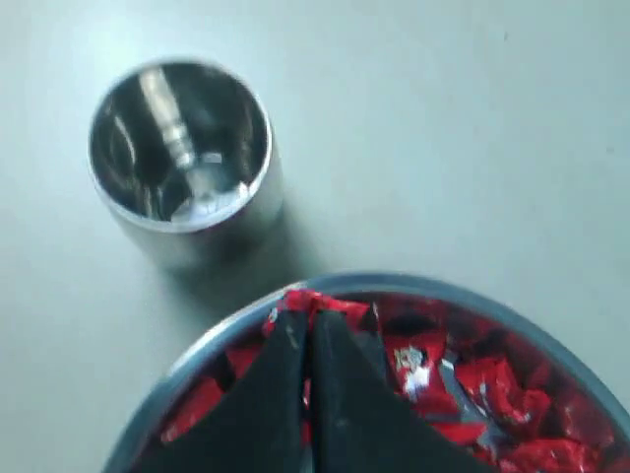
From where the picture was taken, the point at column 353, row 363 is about 9.0 cm away.
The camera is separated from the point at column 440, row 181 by 27.4 cm.
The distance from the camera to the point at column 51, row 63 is 28.7 cm.
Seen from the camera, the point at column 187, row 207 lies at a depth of 24.0 cm.
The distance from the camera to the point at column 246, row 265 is 25.4 cm.
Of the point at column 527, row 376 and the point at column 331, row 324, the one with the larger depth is the point at column 527, row 376.
